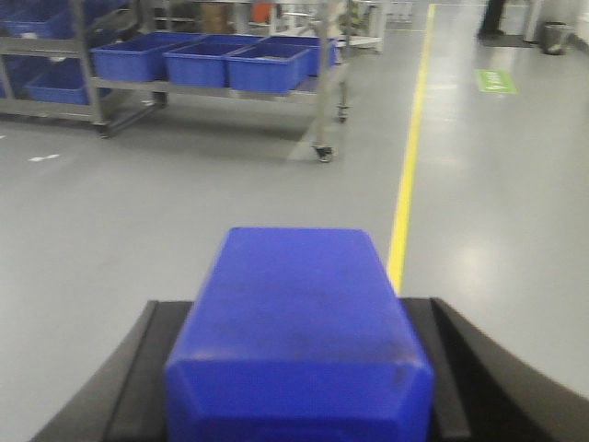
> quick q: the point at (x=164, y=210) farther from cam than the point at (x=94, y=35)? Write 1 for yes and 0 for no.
0
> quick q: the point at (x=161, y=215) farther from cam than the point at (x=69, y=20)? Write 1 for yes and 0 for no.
0
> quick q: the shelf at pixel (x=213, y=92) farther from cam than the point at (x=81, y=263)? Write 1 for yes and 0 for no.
1
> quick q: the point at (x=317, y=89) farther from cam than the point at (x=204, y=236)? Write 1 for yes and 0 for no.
1
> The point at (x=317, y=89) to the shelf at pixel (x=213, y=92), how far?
Close to 0.58 m.
